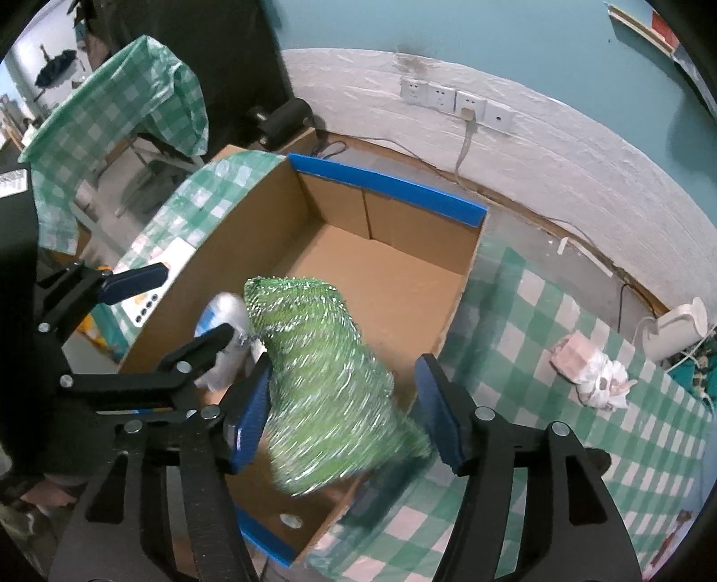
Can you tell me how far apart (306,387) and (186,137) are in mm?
723

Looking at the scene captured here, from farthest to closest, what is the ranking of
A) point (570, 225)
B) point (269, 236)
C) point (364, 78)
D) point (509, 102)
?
point (364, 78) → point (570, 225) → point (509, 102) → point (269, 236)

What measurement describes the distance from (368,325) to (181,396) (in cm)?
21.7

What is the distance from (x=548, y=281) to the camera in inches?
10.15

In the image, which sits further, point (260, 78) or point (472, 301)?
point (260, 78)

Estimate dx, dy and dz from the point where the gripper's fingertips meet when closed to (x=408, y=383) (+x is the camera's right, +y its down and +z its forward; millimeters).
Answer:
(60, 56, 128)

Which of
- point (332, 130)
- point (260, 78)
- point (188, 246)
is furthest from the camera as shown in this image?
point (332, 130)

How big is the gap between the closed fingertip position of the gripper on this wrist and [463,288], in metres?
0.10

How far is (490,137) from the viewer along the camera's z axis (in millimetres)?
613

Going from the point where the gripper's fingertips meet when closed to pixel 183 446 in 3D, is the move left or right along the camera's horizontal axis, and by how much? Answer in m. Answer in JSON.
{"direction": "left", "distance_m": 0.046}

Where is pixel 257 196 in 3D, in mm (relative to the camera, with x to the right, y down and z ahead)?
(-97, -102, 278)

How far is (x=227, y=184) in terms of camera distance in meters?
0.45

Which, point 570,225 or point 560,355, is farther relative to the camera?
point 570,225

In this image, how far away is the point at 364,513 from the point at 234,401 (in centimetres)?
21.8

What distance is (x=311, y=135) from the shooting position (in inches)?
37.20

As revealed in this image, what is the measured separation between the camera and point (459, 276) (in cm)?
29.6

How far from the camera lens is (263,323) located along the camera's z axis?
0.12 metres

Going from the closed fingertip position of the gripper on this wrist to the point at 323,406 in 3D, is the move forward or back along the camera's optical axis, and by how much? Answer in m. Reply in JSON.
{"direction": "back", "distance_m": 0.031}

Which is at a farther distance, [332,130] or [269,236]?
[332,130]

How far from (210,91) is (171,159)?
12.85 inches

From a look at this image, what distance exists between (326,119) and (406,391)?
3.476ft

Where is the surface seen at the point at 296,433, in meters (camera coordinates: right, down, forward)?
(-0.019, 0.054, 0.093)

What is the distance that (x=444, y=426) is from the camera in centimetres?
7.9

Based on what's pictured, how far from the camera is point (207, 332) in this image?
13.7cm

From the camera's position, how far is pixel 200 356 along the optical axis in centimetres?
12.4

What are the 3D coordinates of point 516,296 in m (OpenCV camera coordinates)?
(0.185, 0.007, 0.260)

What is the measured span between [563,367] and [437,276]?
0.18 m
